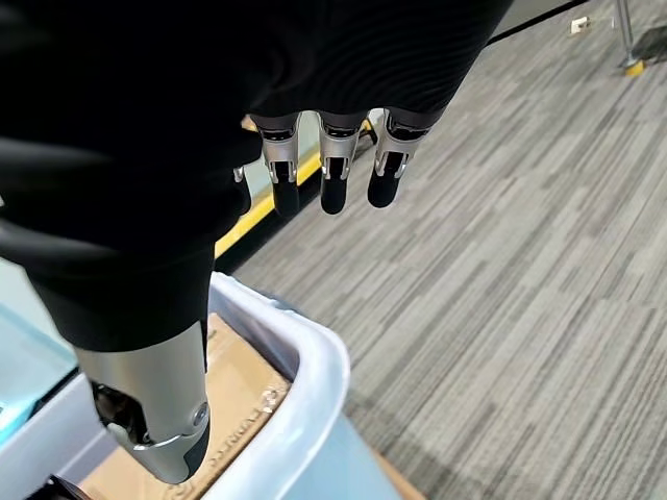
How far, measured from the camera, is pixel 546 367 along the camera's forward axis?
555 millimetres

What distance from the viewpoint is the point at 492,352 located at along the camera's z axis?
63.2 cm

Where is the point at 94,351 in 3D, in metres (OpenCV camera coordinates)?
(-0.042, 0.016, 0.063)

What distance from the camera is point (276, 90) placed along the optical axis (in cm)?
6.9

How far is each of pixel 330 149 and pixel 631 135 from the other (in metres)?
1.106

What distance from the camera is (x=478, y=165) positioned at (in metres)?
1.160

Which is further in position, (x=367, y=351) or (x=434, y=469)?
(x=367, y=351)

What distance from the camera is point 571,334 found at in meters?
0.572

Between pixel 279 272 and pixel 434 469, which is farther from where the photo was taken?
pixel 279 272

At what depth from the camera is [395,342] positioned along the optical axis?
2.600 feet

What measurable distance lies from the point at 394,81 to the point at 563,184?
101.2cm

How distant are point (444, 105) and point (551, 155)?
1.116m

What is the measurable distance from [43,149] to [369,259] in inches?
42.98

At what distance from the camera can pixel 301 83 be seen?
0.255 ft

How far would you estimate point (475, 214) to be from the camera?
96.8 cm

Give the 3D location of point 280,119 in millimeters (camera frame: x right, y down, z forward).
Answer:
(-14, -55, 125)

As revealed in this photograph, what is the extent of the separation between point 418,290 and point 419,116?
813mm

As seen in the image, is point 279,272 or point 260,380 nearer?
point 260,380

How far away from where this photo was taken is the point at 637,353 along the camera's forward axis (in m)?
0.494

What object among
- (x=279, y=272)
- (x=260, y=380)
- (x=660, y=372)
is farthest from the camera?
(x=279, y=272)

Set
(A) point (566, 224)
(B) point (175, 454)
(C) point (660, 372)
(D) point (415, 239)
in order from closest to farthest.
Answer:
1. (B) point (175, 454)
2. (C) point (660, 372)
3. (A) point (566, 224)
4. (D) point (415, 239)

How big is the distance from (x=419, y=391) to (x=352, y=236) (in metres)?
0.742

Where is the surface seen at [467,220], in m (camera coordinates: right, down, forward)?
(0.442, -0.133, 0.970)
